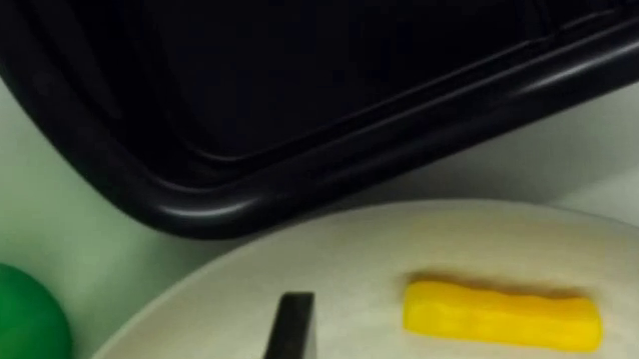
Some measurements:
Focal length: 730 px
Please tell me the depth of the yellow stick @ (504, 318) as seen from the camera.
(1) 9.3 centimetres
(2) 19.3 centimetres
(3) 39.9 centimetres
(2) 19.3 centimetres
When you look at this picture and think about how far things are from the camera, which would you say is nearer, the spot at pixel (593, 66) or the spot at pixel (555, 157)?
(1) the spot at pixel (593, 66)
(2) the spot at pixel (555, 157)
(1) the spot at pixel (593, 66)
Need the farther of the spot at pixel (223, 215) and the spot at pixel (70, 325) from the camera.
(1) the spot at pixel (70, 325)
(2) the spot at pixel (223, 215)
(1) the spot at pixel (70, 325)
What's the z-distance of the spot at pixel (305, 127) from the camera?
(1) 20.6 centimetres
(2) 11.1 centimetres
(1) 20.6 centimetres
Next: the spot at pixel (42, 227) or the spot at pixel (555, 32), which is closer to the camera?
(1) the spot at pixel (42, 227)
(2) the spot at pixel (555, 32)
(2) the spot at pixel (555, 32)
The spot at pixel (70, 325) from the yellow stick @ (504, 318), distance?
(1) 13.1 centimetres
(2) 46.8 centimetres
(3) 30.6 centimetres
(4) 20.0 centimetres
(1) 13.1 centimetres
